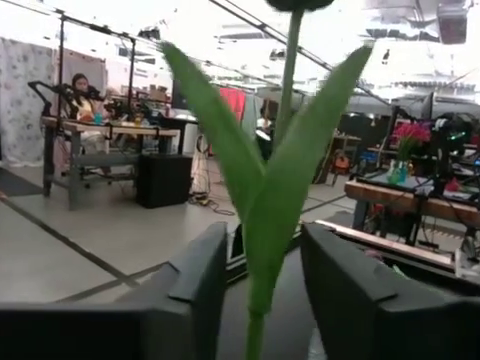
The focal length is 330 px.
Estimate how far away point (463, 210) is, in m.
1.345
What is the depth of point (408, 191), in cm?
156.3
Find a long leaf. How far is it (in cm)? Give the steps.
Position in the image: (270, 221)
Opposite edges: (268, 162), (310, 179)
Size in the image = √((310 - 268)² + (179 - 162)²) = 45 px
Real size ≈ 1.2 cm
Depth = focal length × real size / size in the image = 330 × 1.2 / 45 = 8.8 cm
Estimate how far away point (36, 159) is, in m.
4.617
